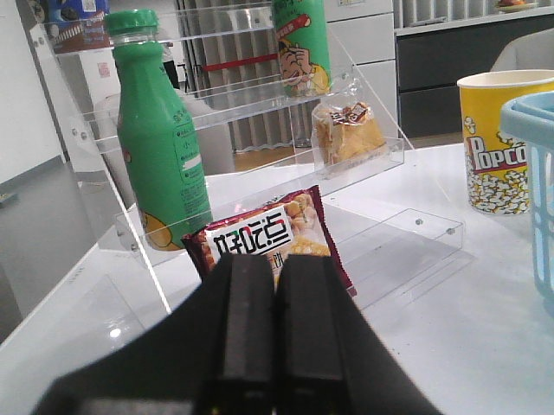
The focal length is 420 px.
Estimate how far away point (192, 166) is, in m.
0.38
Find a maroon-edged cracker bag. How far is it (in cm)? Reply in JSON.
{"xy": [269, 234], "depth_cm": 37.8}
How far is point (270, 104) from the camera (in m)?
0.51
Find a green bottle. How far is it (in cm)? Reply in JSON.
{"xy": [160, 147], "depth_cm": 35.6}
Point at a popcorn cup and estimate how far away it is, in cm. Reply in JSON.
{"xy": [502, 143], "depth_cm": 53.6}
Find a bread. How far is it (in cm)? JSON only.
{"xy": [348, 131], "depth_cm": 50.2}
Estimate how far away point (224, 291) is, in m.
0.10
